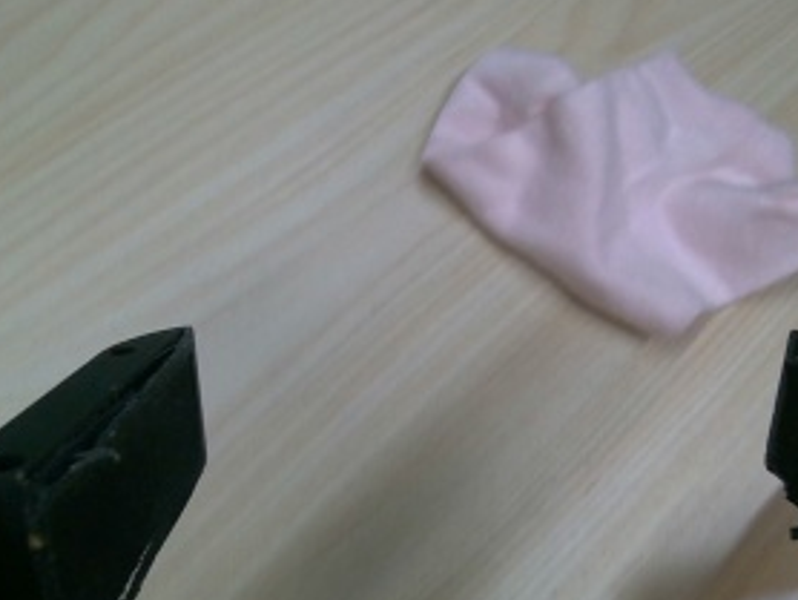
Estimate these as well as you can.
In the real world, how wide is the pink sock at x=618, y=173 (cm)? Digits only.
12.2

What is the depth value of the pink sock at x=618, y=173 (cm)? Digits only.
20.4

